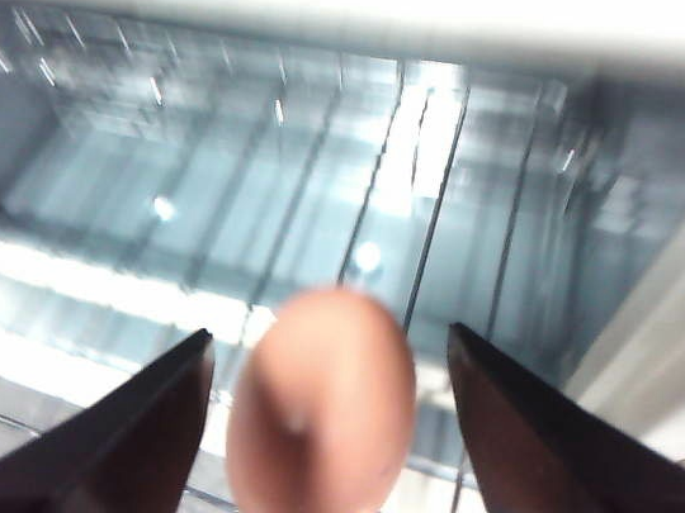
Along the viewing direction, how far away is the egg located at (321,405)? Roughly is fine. 11 centimetres.
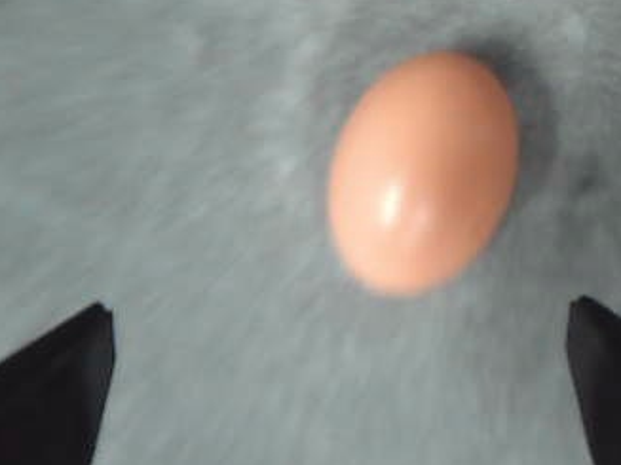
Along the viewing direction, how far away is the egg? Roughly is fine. 19 centimetres.
